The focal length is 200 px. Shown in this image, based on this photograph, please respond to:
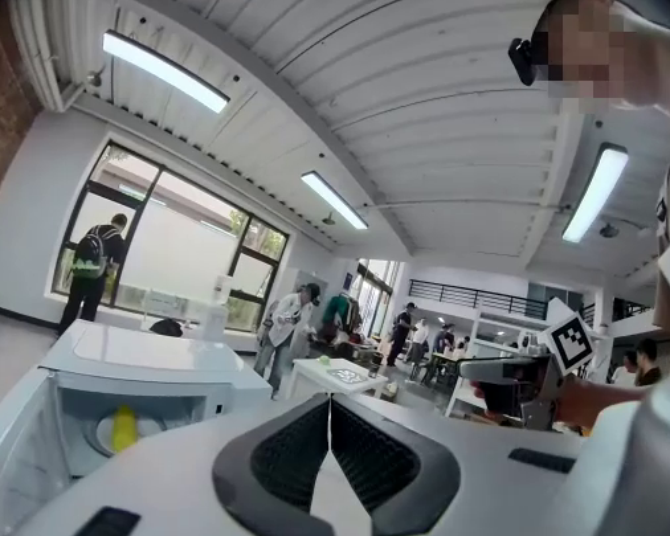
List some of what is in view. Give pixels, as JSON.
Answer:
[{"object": "corn", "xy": [123, 428]}]

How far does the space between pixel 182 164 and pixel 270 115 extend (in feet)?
5.646

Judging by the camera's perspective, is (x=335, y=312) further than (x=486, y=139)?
Yes

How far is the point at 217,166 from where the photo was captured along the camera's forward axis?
272.2 cm

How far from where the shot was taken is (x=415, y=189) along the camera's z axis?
2333mm

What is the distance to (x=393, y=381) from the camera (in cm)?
332.5

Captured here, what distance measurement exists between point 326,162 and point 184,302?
3.015 meters

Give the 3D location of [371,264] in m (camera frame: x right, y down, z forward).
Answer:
(1.003, -0.118, 5.501)

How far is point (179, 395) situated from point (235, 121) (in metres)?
2.630

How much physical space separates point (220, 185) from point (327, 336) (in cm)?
405.0

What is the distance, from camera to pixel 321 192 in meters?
2.292

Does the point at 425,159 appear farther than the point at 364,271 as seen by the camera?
No

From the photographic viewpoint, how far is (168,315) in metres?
2.189

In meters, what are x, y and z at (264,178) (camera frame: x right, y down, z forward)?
(-1.090, -1.438, 2.964)

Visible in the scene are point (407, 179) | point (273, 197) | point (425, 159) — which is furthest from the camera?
point (273, 197)

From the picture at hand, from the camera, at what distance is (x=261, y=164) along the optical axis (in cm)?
263.7

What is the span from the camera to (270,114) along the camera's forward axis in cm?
175.5

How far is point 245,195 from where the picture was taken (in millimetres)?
3227
